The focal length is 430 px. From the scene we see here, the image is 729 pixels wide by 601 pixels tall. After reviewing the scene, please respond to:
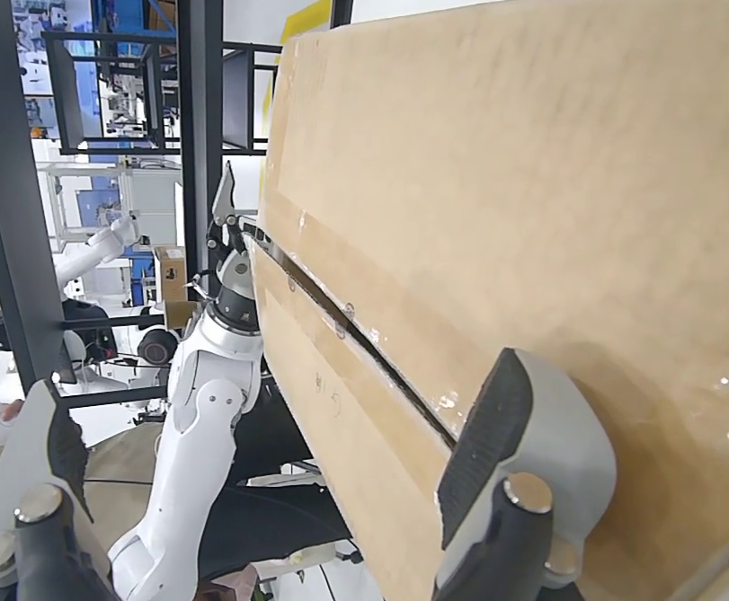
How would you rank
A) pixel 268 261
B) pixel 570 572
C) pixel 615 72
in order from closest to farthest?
pixel 570 572 → pixel 615 72 → pixel 268 261

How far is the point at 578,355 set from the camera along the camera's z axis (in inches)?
4.01

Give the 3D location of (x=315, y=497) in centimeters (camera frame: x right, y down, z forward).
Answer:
(-10.1, 40.7, 86.6)

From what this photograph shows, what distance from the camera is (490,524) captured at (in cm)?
7.3

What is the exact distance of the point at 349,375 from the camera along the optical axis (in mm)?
207

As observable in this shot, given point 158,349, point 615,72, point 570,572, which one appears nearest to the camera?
point 570,572

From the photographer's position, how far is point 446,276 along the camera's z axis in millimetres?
142

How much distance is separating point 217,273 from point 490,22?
378mm

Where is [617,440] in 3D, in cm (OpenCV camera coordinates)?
(5.2, 2.9, 9.5)

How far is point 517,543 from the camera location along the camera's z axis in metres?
0.07

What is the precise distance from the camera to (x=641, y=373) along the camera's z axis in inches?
3.53

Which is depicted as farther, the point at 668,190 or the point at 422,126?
the point at 422,126

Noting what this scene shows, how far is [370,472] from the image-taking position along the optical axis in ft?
0.65

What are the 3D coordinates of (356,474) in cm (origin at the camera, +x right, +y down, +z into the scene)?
(-0.4, 8.6, 21.0)

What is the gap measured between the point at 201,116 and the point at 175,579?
2.137 feet

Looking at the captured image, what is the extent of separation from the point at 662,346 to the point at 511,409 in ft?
0.10

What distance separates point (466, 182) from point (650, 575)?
0.10m

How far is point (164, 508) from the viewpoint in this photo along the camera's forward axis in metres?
0.46

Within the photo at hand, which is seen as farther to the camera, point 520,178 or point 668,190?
point 520,178

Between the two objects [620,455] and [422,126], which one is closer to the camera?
[620,455]

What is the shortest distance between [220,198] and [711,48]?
1.244 feet

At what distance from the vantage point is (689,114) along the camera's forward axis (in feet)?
0.28

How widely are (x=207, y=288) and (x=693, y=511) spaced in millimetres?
442
